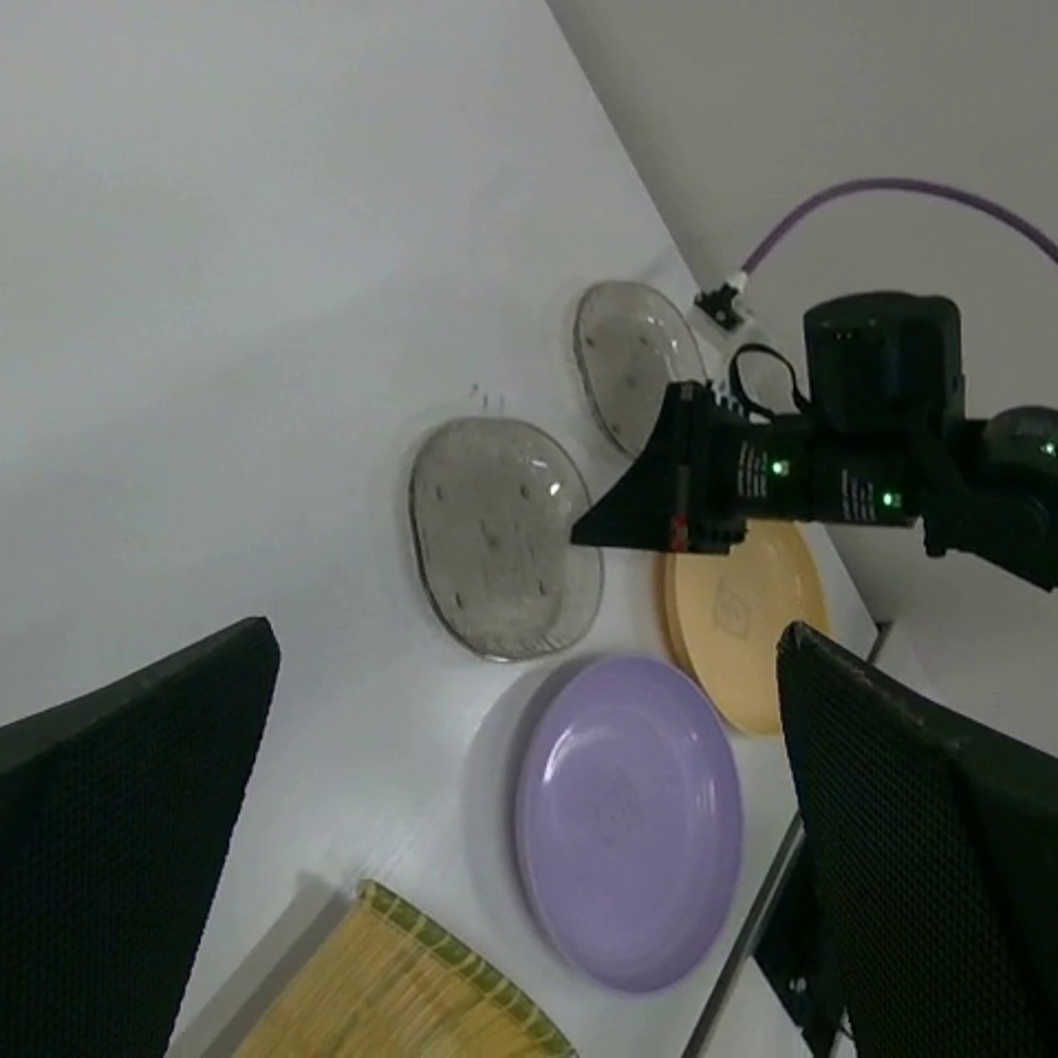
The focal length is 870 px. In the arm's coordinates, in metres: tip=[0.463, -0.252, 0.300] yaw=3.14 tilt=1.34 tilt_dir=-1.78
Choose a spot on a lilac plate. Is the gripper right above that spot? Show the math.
Lilac plate: at (627, 794)
Where the gripper would land: (73, 767)
Offset right in the picture ≈ 0.320 m
Offset up in the picture ≈ 0.012 m, after correcting for the viewing angle (in raw pixels, the point is below the landing spot)
Picture right, in the arm's axes = (cos(yaw), sin(yaw)) = (cos(3.14), sin(3.14)) = (-1.000, 0.002)
Picture up, in the arm's axes = (-sin(yaw), cos(yaw)) = (-0.002, -1.000)
Move = offset right * picture right + offset up * picture up = 0.320 * (-1.000, 0.002) + 0.012 * (-0.002, -1.000) = (-0.320, -0.011) m
Target = tip + move = (0.463, -0.252) + (-0.320, -0.011) = (0.143, -0.263) m
Length of the move = sqrt((-0.320)^2 + (-0.011)^2) = 0.320 m
Lined up (within 0.02 m)? 0.320 >= 0.02, so no
